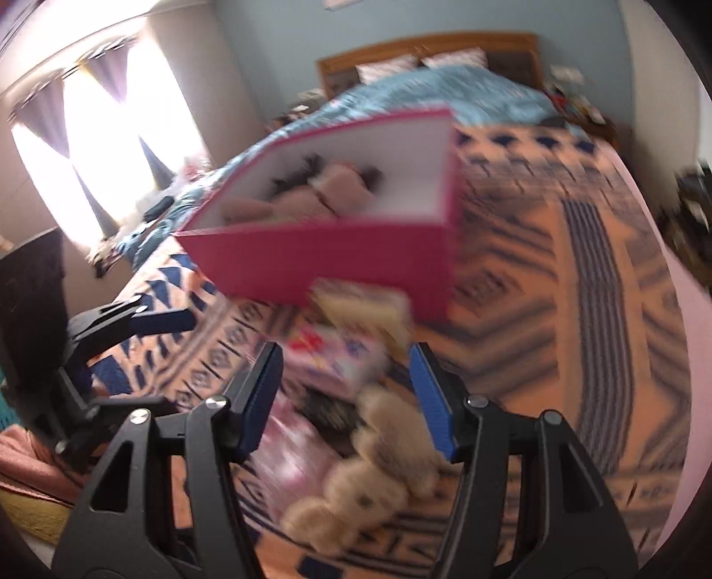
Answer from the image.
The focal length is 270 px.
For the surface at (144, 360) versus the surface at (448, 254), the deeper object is the surface at (144, 360).
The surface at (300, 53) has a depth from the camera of 179.3 cm.
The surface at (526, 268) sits 21.2 cm from the camera.
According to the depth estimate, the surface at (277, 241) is 20.2 cm from the camera.
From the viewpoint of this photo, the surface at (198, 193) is 109.8 cm away.
